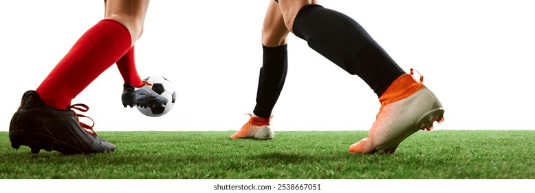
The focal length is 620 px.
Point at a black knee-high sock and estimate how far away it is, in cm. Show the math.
Pixel: (346, 46)
Endpoints: (300, 12), (395, 79)
Size in the image = sqrt((395 - 300)^2 + (79 - 12)^2) = 116 px
Physical size ≈ 33.2 cm
Depth = focal length * physical size / size in the image = 620 * 33.2 / 116 = 177.4 cm
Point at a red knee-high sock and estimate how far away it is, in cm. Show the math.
Pixel: (84, 63)
Endpoints: (45, 101), (124, 25)
Size in the image = sqrt((124 - 45)^2 + (101 - 25)^2) = 110 px
Physical size ≈ 32.3 cm
Depth = focal length * physical size / size in the image = 620 * 32.3 / 110 = 182.1 cm
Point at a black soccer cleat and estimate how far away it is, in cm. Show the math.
Pixel: (53, 129)
Endpoints: (13, 116), (115, 147)
Size in the image = sqrt((115 - 13)^2 + (147 - 116)^2) = 107 px
Physical size ≈ 30.7 cm
Depth = focal length * physical size / size in the image = 620 * 30.7 / 107 = 177.9 cm
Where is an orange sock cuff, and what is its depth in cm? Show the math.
Pixel: (400, 89)
Endpoints: (379, 100), (421, 82)
Size in the image = sqrt((421 - 379)^2 + (100 - 82)^2) = 46 px
Physical size ≈ 13.1 cm
Depth = focal length * physical size / size in the image = 620 * 13.1 / 46 = 176.6 cm
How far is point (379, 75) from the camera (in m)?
1.744
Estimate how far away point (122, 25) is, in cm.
190.2
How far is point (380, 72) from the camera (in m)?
1.740
